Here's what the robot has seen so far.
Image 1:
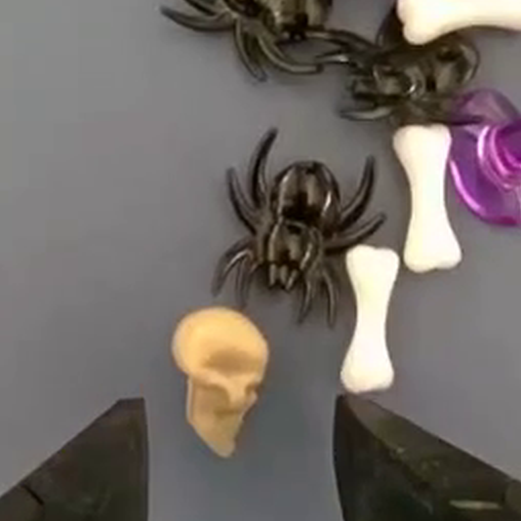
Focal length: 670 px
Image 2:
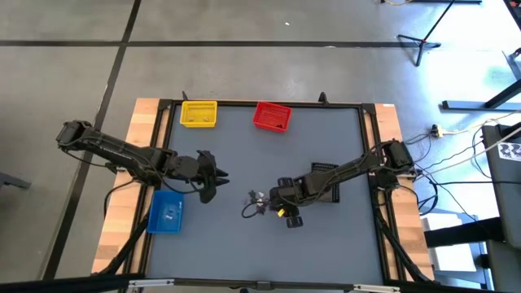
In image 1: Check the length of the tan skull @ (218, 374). I'd say 2 centimetres.
